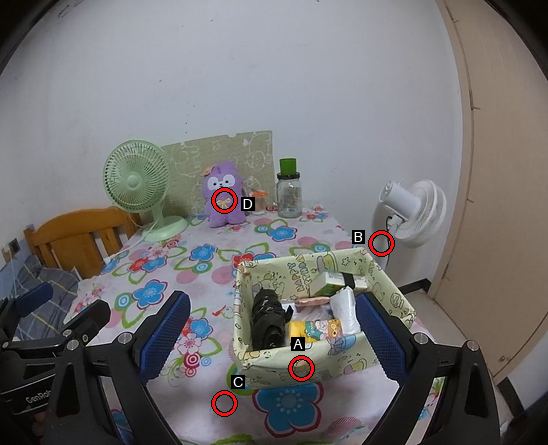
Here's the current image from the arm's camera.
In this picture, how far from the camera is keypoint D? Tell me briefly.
638 mm from the camera.
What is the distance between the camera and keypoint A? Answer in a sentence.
The camera is 168 mm from keypoint A.
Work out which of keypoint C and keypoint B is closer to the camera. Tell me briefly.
keypoint C
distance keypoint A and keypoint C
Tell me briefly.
Best guess: 123 mm.
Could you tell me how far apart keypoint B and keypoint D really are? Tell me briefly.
Estimated: 775 mm.
